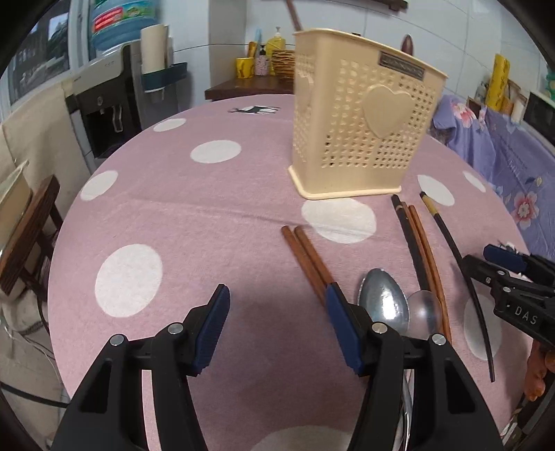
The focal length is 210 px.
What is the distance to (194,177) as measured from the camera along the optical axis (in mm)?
223

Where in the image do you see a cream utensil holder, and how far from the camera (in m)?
[361,121], 0.147 m

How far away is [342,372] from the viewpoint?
104mm

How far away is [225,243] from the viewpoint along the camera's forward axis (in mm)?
165

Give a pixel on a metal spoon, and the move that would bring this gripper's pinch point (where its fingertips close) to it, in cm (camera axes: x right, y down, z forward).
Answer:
(383,305), offset (6.8, 1.2, -1.3)

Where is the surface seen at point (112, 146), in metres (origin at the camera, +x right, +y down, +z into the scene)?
(-0.655, -0.343, 0.601)

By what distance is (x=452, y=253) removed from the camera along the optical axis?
0.165 meters

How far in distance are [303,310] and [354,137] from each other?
144mm

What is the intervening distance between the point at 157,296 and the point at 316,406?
127mm

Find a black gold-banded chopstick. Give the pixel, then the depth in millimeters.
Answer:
(454,250), 165 millimeters

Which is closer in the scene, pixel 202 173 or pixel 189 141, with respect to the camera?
pixel 202 173

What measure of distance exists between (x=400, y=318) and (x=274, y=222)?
124mm

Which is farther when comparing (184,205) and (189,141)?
(189,141)

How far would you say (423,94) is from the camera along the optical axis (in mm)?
126

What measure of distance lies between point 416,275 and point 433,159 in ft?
0.995

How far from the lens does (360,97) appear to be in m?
0.129

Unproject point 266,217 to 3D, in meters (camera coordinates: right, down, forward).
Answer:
(-0.010, -0.014, 0.185)

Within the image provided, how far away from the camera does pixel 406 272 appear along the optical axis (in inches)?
5.95

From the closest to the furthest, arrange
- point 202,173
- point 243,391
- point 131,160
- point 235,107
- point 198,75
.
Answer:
point 243,391, point 202,173, point 131,160, point 235,107, point 198,75

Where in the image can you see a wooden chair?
(28, 226)

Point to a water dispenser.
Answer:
[111, 104]

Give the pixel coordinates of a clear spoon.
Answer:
(425,314)

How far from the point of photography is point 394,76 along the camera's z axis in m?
0.113
